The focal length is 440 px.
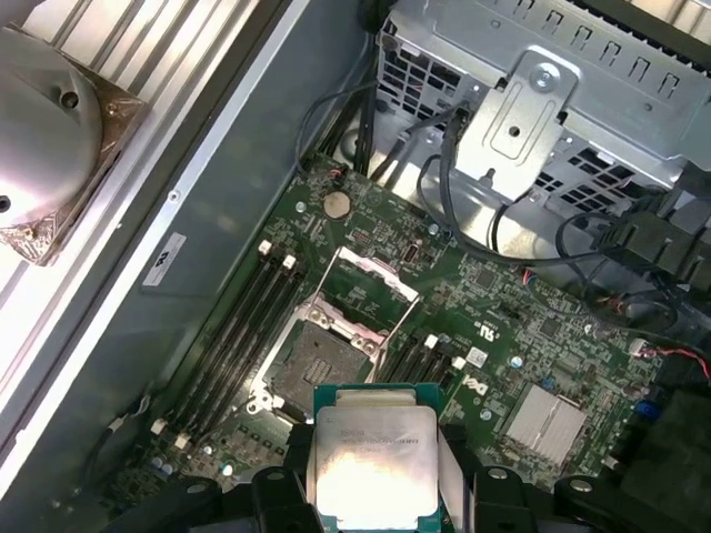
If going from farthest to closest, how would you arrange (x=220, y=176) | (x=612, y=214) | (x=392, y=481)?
1. (x=612, y=214)
2. (x=220, y=176)
3. (x=392, y=481)

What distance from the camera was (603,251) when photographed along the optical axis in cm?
27.4

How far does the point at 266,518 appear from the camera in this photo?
0.092m

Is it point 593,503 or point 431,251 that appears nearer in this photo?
point 593,503

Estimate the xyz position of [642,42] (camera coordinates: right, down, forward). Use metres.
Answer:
(0.168, -0.133, 0.253)

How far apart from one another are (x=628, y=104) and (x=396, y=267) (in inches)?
6.89

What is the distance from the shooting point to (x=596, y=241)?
27.9 centimetres

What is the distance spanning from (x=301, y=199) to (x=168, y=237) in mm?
140

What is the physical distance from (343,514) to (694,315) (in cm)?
21.9

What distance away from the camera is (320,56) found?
0.839 feet

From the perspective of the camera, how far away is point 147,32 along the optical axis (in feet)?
1.225

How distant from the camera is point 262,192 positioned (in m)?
0.298

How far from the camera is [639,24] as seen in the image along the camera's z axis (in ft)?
0.835

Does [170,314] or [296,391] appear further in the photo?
[296,391]

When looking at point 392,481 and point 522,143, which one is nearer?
point 392,481

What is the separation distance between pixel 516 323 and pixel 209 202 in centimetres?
22.9

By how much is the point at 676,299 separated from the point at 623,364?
0.089 metres

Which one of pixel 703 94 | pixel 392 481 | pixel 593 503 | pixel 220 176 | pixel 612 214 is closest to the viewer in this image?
pixel 593 503

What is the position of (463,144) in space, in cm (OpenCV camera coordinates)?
(6.3, -7.2, 25.1)

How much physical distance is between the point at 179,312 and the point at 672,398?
1.074 ft

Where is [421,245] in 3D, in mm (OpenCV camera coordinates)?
(51, -19, 328)

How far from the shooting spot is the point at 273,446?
0.319m

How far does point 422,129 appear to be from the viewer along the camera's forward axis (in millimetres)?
344
